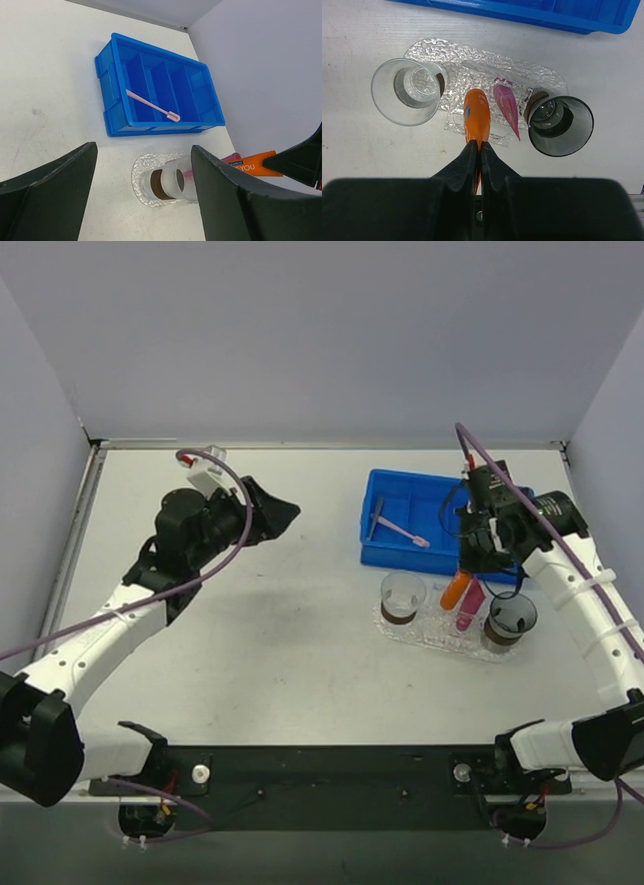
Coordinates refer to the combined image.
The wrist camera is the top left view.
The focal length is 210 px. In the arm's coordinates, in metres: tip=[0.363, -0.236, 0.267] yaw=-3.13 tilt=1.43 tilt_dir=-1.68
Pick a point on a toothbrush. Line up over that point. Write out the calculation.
Toothbrush: at (151, 104)
Going straight down, the gripper lands at: (40, 193)
Gap right in the image ~ 0.157 m
Gap up in the image ~ 0.196 m
Image right, in the arm's axes = (cos(yaw), sin(yaw)) = (cos(-3.13), sin(-3.13)) = (-1.000, -0.012)
Image up, in the arm's axes = (-sin(yaw), cos(yaw)) = (0.012, -1.000)
Move = gap right * image right + gap up * image up = 0.157 * (-1.000, -0.012) + 0.196 * (0.012, -1.000) = (-0.155, -0.198) m
Goal = tip + move = (0.363, -0.236) + (-0.155, -0.198) = (0.208, -0.434) m
Distance to move = sqrt((-0.155)**2 + (-0.198)**2) = 0.251 m
Lined up already (within 0.02 m)? 0.251 >= 0.02, so no
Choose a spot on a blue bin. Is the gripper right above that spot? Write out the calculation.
Blue bin: at (119, 117)
Going straight down, the gripper lands at: (40, 193)
Gap right in the image ~ 0.090 m
Gap up in the image ~ 0.145 m
Image right, in the arm's axes = (cos(yaw), sin(yaw)) = (cos(-3.13), sin(-3.13)) = (-1.000, -0.012)
Image up, in the arm's axes = (-sin(yaw), cos(yaw)) = (0.012, -1.000)
Move = gap right * image right + gap up * image up = 0.090 * (-1.000, -0.012) + 0.145 * (0.012, -1.000) = (-0.088, -0.146) m
Goal = tip + move = (0.363, -0.236) + (-0.088, -0.146) = (0.275, -0.382) m
Distance to move = sqrt((-0.088)**2 + (-0.146)**2) = 0.170 m
Lined up (within 0.02 m)? 0.170 >= 0.02, so no
